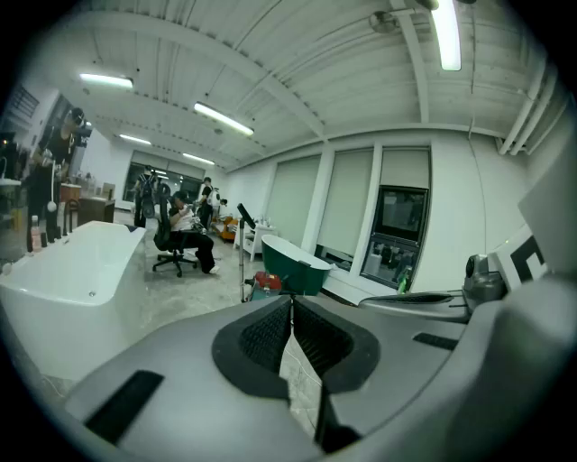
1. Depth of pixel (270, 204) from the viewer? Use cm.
It's roughly 368.7 cm from the lens.
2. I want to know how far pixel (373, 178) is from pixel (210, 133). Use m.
Roughly 4.149 m.
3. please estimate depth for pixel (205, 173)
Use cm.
Close to 499.6 cm.
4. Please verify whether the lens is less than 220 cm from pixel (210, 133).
no
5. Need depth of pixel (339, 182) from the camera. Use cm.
The depth is 234.5 cm.
